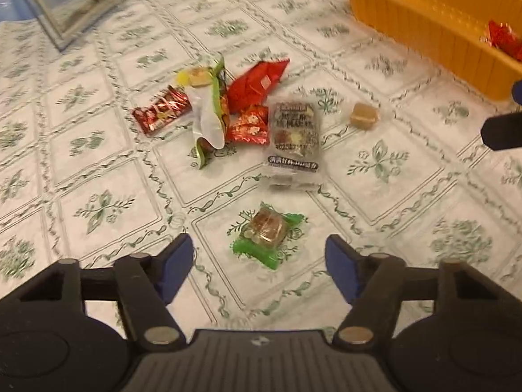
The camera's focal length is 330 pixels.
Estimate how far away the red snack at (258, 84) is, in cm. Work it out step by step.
Physical span ≈ 2.6 cm
Edge pixels: (248, 71), (266, 95)
Apparent span = √((266 - 248)² + (95 - 71)²) = 30 px
Distance from the camera = focal length · physical span / apparent span = 330 · 2.6 / 30 = 28.6 cm
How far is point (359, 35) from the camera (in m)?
0.354
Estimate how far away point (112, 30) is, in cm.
42.9
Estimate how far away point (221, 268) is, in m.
0.202
